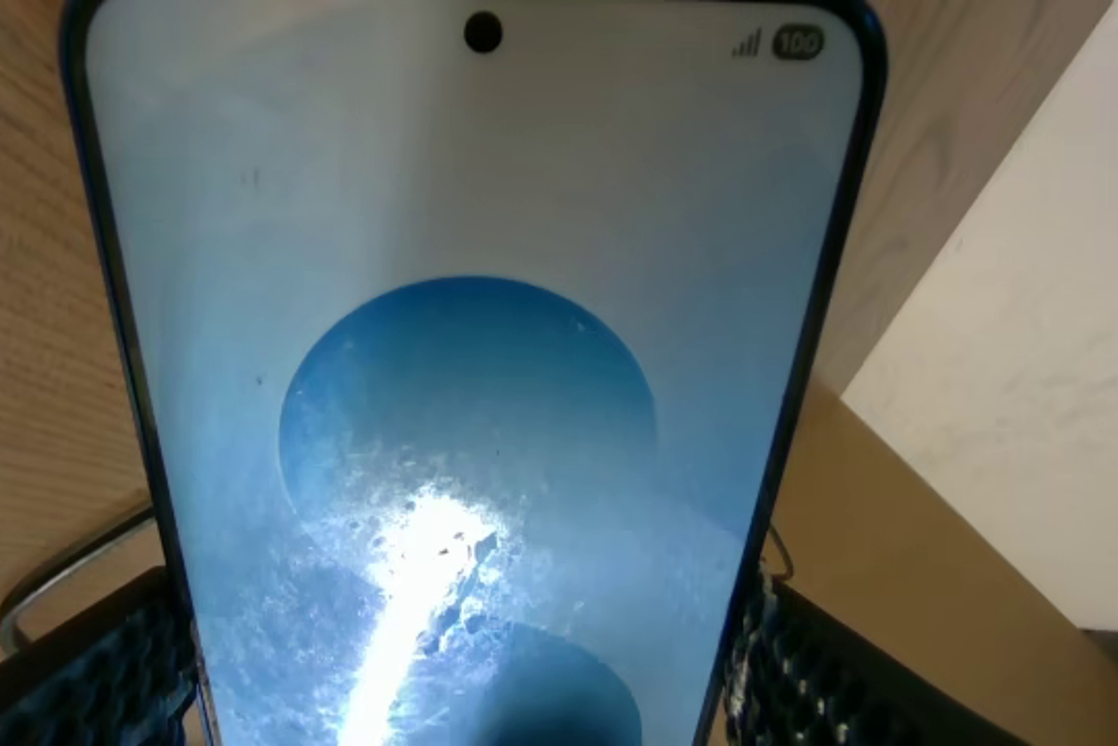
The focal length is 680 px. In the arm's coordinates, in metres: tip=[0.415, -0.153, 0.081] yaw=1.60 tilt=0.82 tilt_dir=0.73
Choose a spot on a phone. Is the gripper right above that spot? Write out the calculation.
Phone: pixel (473, 216)
Where the gripper would land: (464, 611)
Error right in the image ≈ 0.017 m
Error up in the image ≈ 0.048 m
Image right, in the arm's axes = (cos(yaw), sin(yaw)) = (cos(1.60), sin(1.60)) = (-0.029, 1.000)
Image up, in the arm's axes = (-sin(yaw), cos(yaw)) = (-1.000, -0.029)
Move = error right · image right + error up · image up = 0.017 · (-0.029, 1.000) + 0.048 · (-1.000, -0.029) = (-0.048, 0.016) m
Target = tip + move = (0.415, -0.153) + (-0.048, 0.016) = (0.367, -0.137) m
Length of the move = √((-0.048)² + 0.016²) = 0.051 m
Lined up (within 0.02 m)? 0.051 ≥ 0.02, so no
